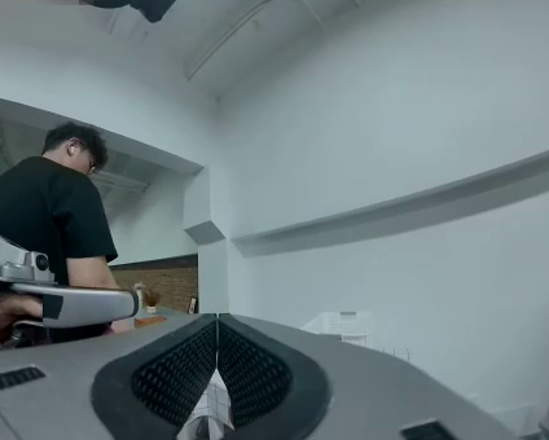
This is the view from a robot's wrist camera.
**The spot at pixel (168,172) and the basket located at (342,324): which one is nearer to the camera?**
basket located at (342,324)

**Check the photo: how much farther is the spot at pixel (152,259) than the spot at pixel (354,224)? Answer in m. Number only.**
1.27

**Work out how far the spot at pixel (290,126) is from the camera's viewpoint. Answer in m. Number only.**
1.36

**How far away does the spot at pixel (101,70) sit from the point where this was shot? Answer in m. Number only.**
0.87

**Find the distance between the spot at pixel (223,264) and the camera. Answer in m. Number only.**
1.48

